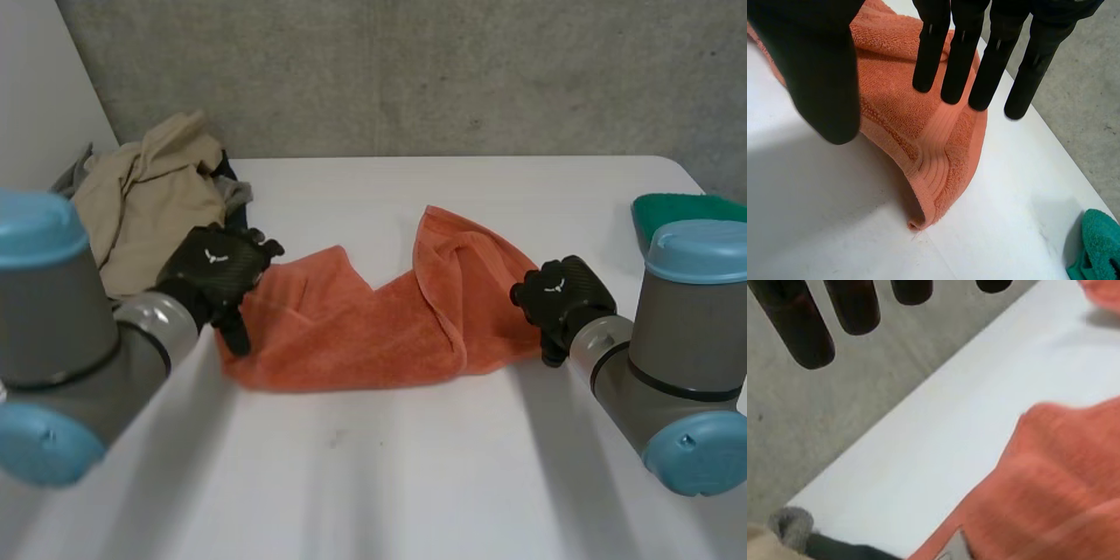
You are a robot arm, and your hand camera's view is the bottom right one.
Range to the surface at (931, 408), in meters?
0.592 meters
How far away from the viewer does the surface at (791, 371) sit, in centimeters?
65.4 centimeters
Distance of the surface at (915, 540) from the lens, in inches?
14.4 inches
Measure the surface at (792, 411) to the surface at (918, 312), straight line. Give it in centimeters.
21.2 centimeters
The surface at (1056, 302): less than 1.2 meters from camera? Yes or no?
yes
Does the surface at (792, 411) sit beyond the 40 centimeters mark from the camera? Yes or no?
yes
